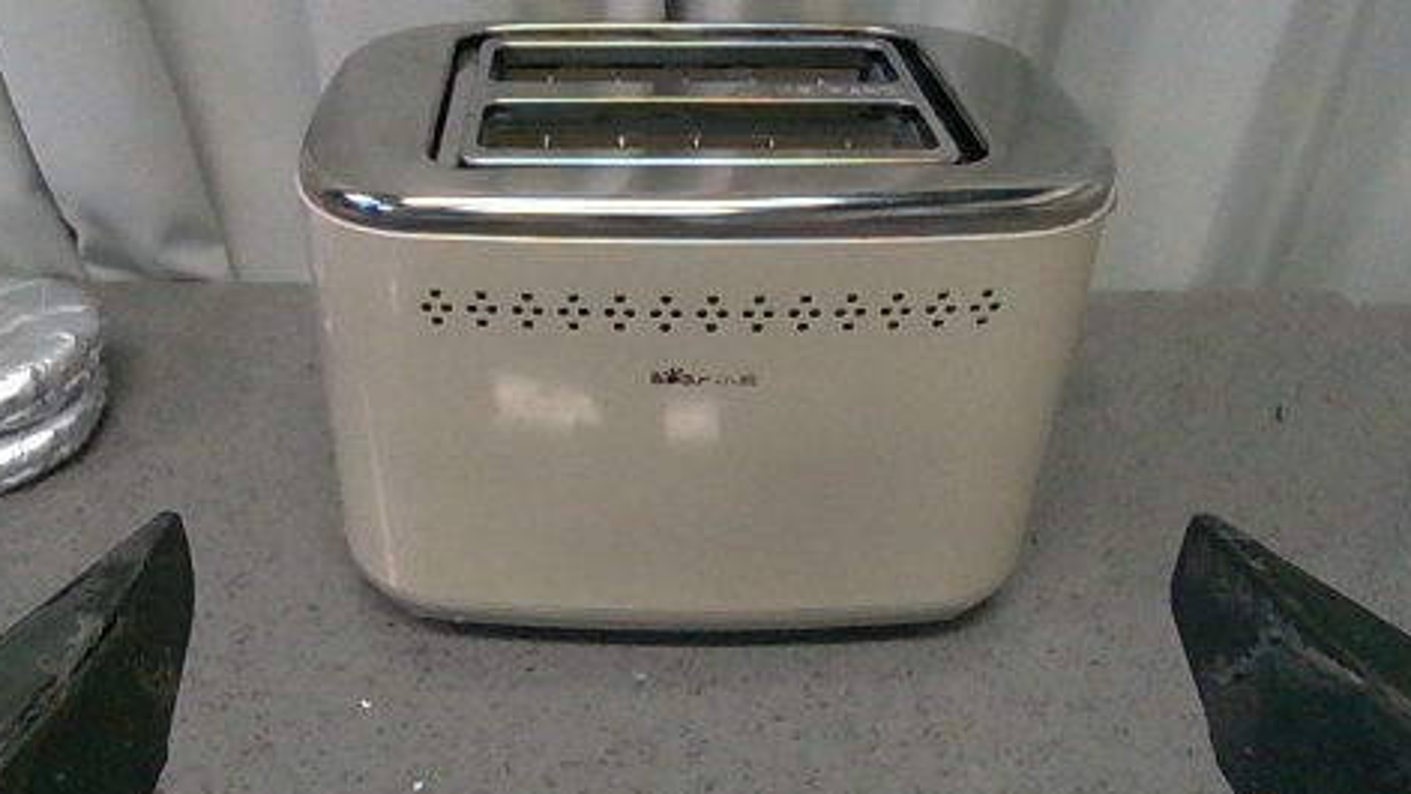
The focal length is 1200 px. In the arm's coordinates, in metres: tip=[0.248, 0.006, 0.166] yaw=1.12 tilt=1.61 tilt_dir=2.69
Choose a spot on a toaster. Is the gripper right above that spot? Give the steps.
Toaster: pixel (705, 352)
Where the gripper would land: below the picture
Offset right in the picture ≈ 0.031 m
Offset up in the picture ≈ 0.227 m
Picture right, in the arm's axes = (cos(yaw), sin(yaw)) = (cos(1.12), sin(1.12)) = (0.436, 0.900)
Picture up, in the arm's axes = (-sin(yaw), cos(yaw)) = (-0.900, 0.436)
Move = offset right · picture right + offset up · picture up = 0.031 · (0.436, 0.900) + 0.227 · (-0.900, 0.436) = (-0.191, 0.127) m
Target = tip + move = (0.248, 0.006) + (-0.191, 0.127) = (0.057, 0.133) m
Distance to move = √((-0.191)² + 0.127²) = 0.229 m
Lined up (within 0.02 m)? 0.229 ≥ 0.02, so no
